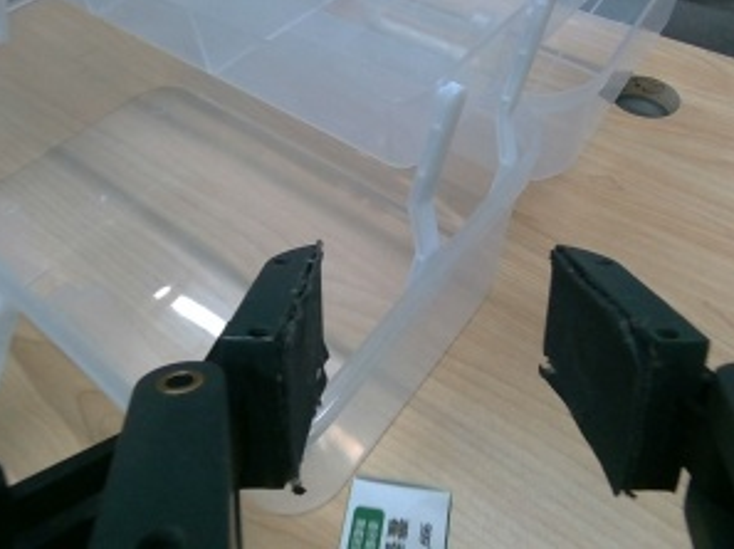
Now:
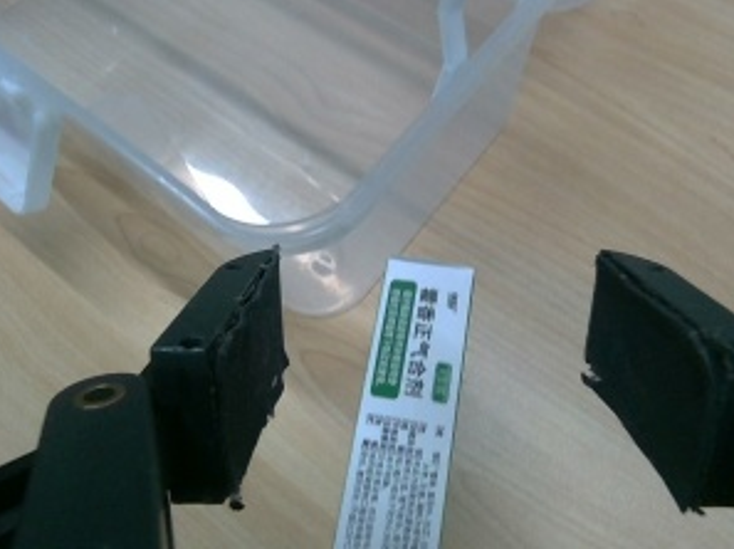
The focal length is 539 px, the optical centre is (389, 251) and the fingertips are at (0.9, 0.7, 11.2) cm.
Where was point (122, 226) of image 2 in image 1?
[82, 405]
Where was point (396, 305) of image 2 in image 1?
[360, 539]
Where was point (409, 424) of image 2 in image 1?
out of view
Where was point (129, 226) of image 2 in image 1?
[90, 405]
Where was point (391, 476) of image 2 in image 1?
out of view
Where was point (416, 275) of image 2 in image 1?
[384, 501]
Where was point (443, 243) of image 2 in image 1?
[427, 424]
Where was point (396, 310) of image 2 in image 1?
[360, 544]
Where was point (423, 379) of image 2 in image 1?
out of view
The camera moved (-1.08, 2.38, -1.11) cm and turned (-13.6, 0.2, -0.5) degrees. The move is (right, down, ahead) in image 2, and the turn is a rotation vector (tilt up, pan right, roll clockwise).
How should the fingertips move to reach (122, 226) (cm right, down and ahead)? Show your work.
In image 1: (82, 405)
Lens distortion: small
Without the rotation = (82, 405) rotated by (13.6, -0.2, 0.5) degrees = (90, 271)
Parallax in y = 271 − 226 = 45 px
Pixels from centre = 271 − 251 = 20 px
Depth = (focal length × move down − pixels from centre × move ahead) / parallax = (539 × 2.38 − 20 × (-1.11)) / 45 = (1282.82 − (-22.2)) / 45 = 1305.02 / 45 = 29.0 cm
Right of the camera = (x − centre x) × depth / focal length = (122 − 389) × 29.0 / 539 = -14.4 cm
Down from the camera = (y − centre y) × depth / focal length = (226 − 251) × 29.0 / 539 = -1.3 cm
Offset = (right, down, depth) − fingertips = (-14.4, -1.3, 29.0) − (0.9, 0.7, 11.2) = (-15.3, -2.0, 17.8) cm
Between the fingers? no
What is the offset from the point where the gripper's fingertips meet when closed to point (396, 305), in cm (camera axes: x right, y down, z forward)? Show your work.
In image 1: (360, 539)
Lens distortion: small
Without the rotation = (360, 539) rotated by (13.6, -0.2, 0.5) degrees = (359, 390)
Parallax in y = 390 − 305 = 85 px
Pixels from centre = 390 − 251 = 139 px
Depth = (focal length × move down − pixels from centre × move ahead) / parallax = (539 × 2.38 − 139 × (-1.11)) / 85 = (1282.82 − (-154.29)) / 85 = 1437.11 / 85 = 16.9 cm
Right of the camera = (x − centre x) × depth / focal length = (396 − 389) × 16.9 / 539 = 0.2 cm
Down from the camera = (y − centre y) × depth / focal length = (305 − 251) × 16.9 / 539 = 1.7 cm
Offset = (right, down, depth) − fingertips = (0.2, 1.7, 16.9) − (0.9, 0.7, 11.2) = (-0.7, 1.0, 5.7) cm
Between the fingers? no
